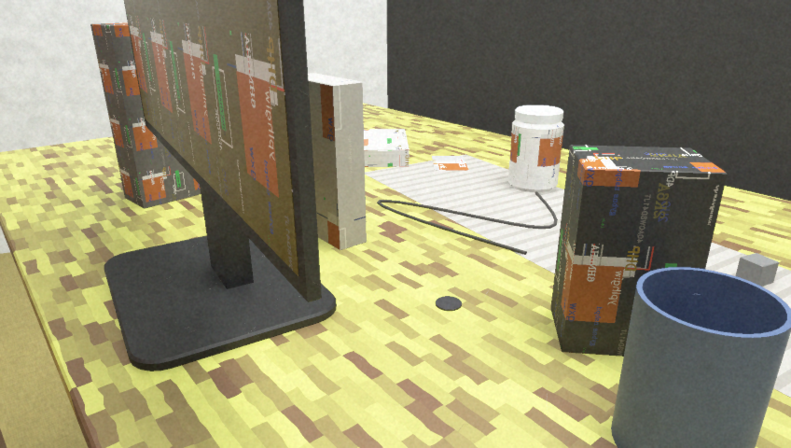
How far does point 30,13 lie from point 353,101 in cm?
261.7

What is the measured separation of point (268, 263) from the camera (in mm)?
554

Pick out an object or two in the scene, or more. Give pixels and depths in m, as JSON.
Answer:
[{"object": "mug", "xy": [699, 365], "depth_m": 0.282}, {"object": "card", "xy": [450, 163], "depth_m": 0.914}]

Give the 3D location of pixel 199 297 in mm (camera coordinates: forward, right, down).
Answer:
(492, -174, 65)

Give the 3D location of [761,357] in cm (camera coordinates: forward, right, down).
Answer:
(27.5, 18.1, 6.6)

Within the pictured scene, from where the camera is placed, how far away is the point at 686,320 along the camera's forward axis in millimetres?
349

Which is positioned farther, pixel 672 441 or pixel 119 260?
pixel 119 260

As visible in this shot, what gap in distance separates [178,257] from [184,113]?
0.172 metres

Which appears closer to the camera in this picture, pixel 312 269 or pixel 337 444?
pixel 312 269

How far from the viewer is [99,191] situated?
79.2 centimetres

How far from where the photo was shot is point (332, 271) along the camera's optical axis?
1.837 ft

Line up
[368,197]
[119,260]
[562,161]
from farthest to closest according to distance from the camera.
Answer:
[562,161] → [368,197] → [119,260]

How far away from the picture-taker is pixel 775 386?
1.284ft

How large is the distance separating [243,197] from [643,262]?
0.911 feet

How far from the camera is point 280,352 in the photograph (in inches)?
17.01

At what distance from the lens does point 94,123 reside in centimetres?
272.0

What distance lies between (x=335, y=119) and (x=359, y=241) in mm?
141

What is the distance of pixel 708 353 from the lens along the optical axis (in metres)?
0.278
